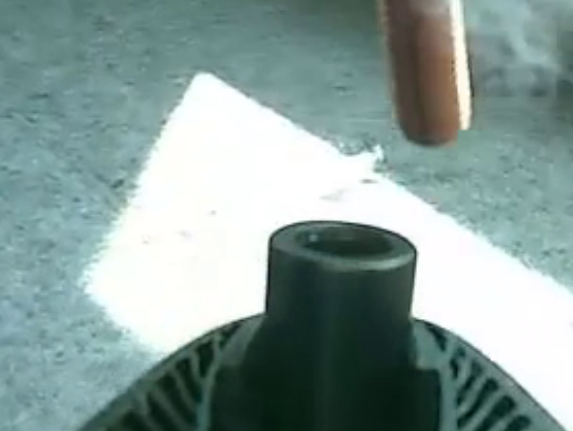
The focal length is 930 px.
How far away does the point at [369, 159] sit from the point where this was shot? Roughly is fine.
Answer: 43 cm
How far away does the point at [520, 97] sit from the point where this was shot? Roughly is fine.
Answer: 48 cm
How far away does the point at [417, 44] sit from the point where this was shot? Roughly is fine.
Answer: 11 cm
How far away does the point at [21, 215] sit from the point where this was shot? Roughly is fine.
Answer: 39 cm
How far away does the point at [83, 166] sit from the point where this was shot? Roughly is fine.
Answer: 42 cm
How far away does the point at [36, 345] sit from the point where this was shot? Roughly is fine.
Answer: 34 cm
